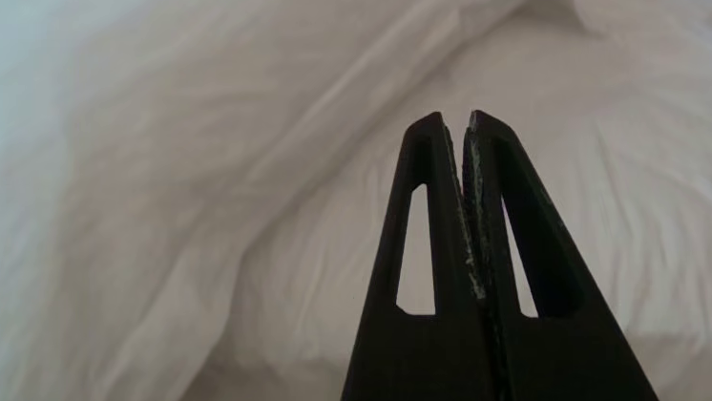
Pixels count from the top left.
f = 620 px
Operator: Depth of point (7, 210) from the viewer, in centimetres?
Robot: Somewhere near 34.9 centimetres.
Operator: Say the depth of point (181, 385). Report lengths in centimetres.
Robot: Estimated at 37.4 centimetres.
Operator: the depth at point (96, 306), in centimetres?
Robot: It's roughly 35.1 centimetres from the lens.
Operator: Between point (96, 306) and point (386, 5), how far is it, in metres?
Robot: Approximately 0.312 metres.
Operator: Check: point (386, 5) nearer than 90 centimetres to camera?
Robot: Yes
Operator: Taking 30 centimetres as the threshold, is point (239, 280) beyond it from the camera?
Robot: Yes
